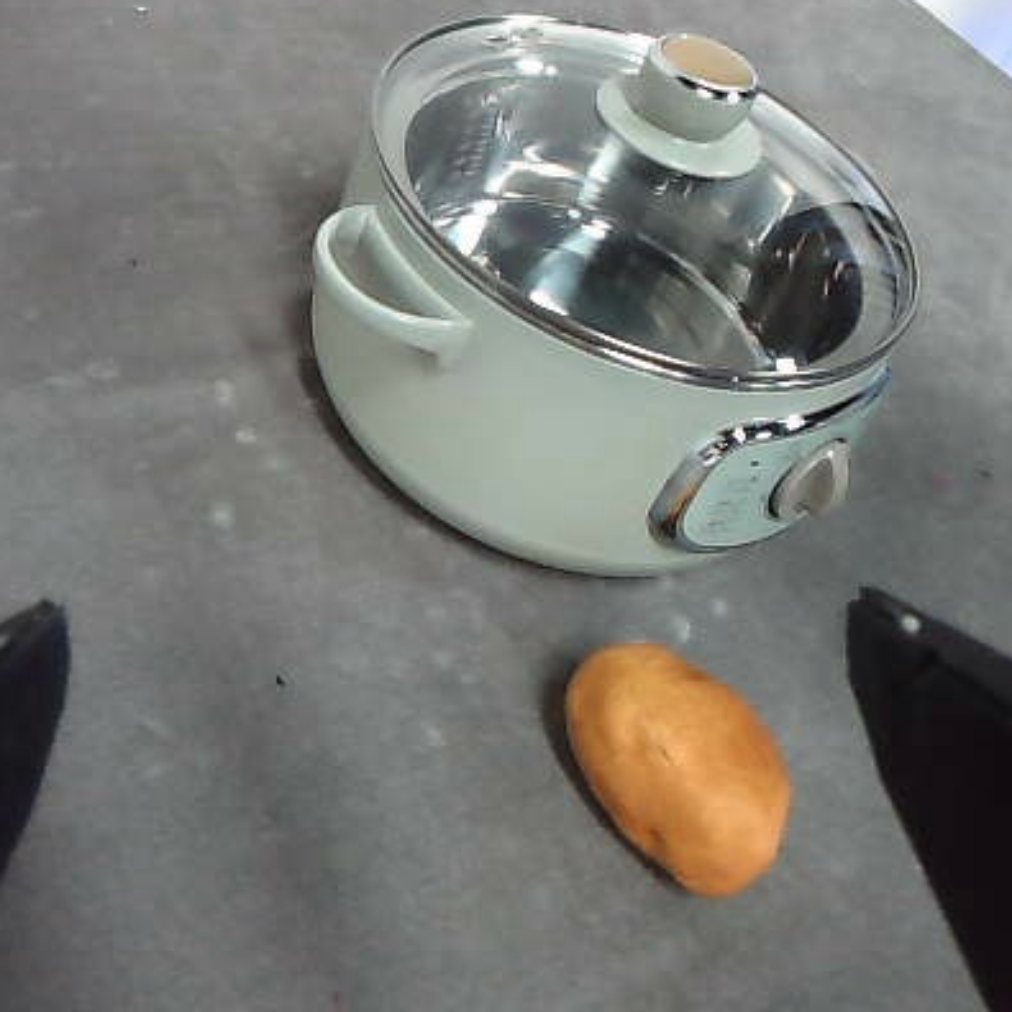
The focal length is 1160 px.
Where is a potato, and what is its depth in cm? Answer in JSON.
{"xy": [675, 762], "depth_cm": 39.6}
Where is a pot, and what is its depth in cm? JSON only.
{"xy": [493, 426], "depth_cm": 43.8}
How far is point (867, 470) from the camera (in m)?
0.611
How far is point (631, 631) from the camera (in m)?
0.496
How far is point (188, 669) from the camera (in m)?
0.429
